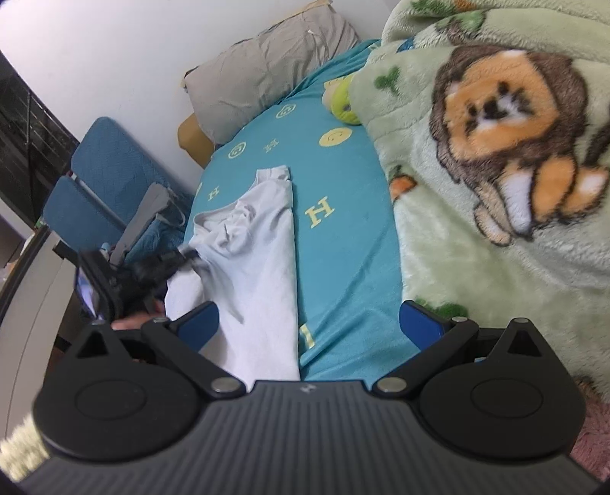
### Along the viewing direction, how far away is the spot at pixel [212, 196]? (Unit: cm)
74.7

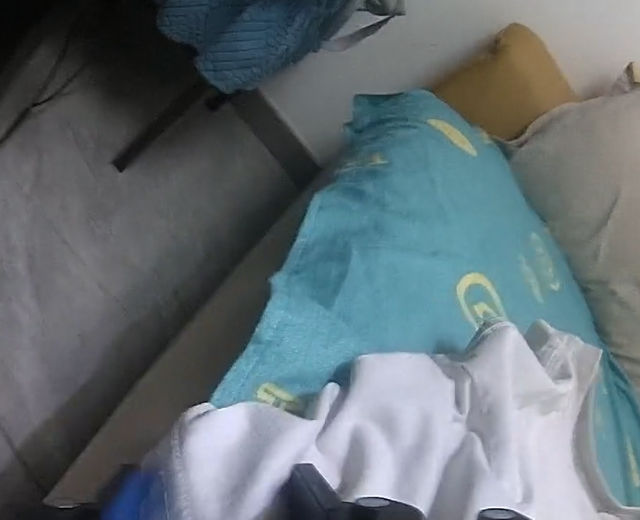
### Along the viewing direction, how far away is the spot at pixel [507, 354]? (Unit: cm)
25.1

